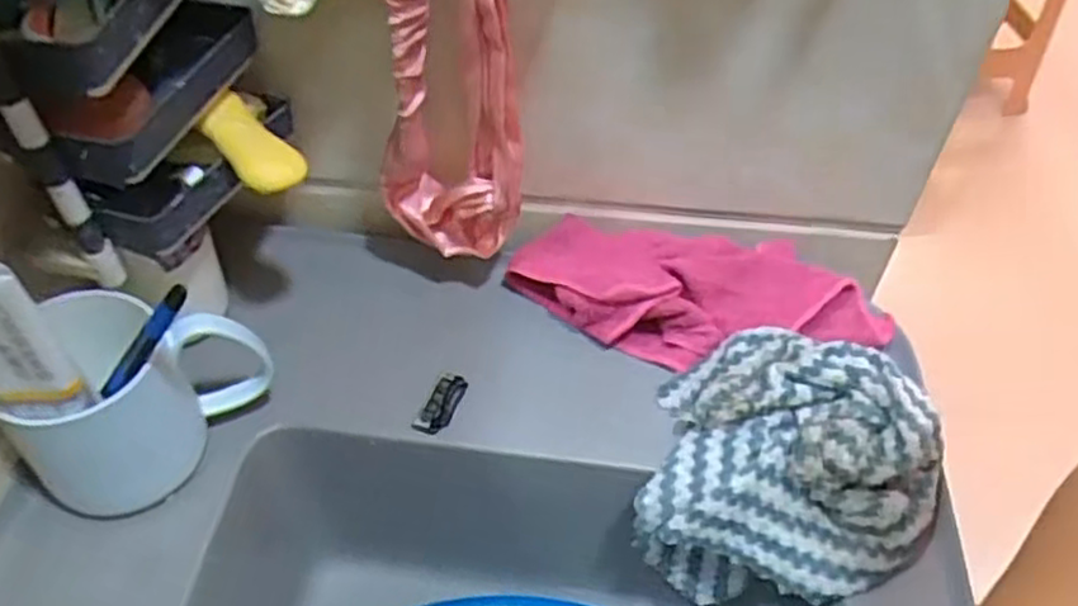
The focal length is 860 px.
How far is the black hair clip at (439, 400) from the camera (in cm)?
49.9
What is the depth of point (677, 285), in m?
0.517
